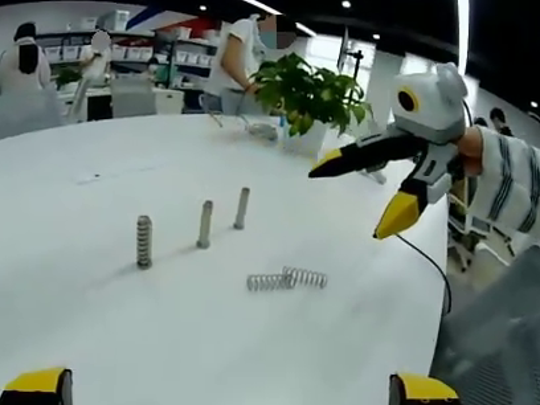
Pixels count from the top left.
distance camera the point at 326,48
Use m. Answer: Along the camera's viewing axis, the point at 326,48 is 5.521 m out.
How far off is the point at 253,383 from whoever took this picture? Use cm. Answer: The distance between the lens and the point at 253,383 is 18.0 cm.
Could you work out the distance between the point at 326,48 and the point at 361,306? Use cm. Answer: distance from the point at 326,48 to the point at 361,306 is roughly 645.7 cm
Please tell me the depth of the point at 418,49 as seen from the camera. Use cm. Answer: The point at 418,49 is at a depth of 473.2 cm.
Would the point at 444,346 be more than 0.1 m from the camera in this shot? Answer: Yes.
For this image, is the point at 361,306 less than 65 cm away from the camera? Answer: Yes.
